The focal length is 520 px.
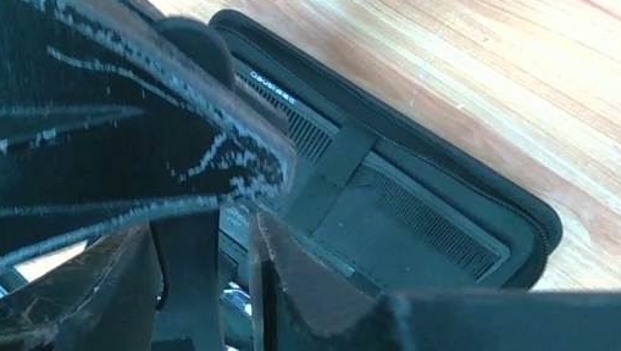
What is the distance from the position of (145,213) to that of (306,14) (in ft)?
0.794

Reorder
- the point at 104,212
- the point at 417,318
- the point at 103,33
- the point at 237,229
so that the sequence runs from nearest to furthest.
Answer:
the point at 417,318 < the point at 103,33 < the point at 104,212 < the point at 237,229

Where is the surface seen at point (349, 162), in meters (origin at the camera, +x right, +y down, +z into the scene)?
(0.019, -0.007, 0.291)

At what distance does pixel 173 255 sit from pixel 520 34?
0.787ft

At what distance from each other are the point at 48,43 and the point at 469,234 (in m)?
0.247

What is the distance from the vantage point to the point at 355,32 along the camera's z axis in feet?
1.009

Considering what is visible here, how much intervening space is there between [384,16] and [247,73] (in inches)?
3.34

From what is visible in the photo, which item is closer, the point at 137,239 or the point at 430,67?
the point at 137,239

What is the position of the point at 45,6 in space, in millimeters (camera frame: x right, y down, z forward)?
(-35, -22, 63)

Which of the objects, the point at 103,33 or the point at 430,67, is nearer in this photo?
the point at 103,33

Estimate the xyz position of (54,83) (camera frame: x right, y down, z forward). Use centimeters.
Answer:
(-3.9, -1.4, 7.4)

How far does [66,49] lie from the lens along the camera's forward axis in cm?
7.2

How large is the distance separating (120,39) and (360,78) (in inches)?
9.76

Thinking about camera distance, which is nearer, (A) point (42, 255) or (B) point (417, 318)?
(B) point (417, 318)

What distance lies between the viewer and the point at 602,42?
287mm

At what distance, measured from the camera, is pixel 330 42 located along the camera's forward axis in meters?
0.311

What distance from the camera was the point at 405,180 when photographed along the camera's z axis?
284mm

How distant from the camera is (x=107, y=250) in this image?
0.330 feet

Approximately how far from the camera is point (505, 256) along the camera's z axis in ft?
0.915

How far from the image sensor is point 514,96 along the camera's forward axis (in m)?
0.297

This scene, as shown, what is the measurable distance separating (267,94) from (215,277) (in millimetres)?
176

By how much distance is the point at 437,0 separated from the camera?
0.980 feet

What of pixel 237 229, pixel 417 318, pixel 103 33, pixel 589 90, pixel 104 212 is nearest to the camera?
pixel 417 318
